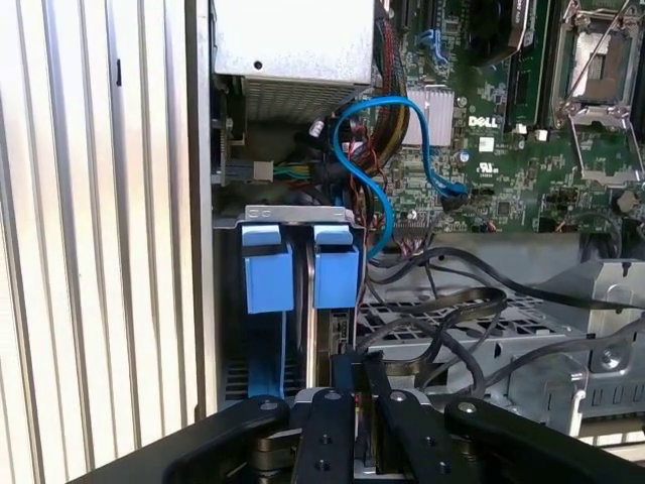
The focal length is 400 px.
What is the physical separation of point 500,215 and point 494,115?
0.084 metres

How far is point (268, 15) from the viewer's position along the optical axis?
0.485ft

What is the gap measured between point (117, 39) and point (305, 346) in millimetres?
254

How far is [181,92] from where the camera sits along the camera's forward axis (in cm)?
29.5

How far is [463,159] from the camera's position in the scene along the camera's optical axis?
0.322 meters

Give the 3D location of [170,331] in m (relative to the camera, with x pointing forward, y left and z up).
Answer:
(0.320, 0.121, -0.067)

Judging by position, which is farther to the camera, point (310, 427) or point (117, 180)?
point (117, 180)

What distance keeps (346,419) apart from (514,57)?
330mm

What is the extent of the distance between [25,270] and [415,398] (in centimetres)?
30.3

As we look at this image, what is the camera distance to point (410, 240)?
0.330m

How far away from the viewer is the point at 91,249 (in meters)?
0.298

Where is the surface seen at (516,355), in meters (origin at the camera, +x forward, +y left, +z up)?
(0.275, -0.135, -0.075)

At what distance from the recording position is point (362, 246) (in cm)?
18.5

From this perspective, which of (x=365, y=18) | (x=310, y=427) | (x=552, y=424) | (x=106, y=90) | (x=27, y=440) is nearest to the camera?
(x=310, y=427)

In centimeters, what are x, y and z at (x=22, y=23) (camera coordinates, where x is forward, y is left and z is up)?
(26.5, 20.0, 15.0)

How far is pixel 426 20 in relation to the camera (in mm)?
300

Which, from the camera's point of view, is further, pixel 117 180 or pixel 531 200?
pixel 531 200

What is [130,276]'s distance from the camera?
12.09 inches

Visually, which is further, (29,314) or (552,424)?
(29,314)

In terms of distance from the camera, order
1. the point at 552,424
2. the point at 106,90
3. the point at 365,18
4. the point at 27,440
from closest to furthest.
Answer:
the point at 365,18 < the point at 552,424 < the point at 106,90 < the point at 27,440

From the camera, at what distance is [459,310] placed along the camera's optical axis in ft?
0.993

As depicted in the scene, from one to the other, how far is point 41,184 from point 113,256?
70mm

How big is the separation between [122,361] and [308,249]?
0.716ft
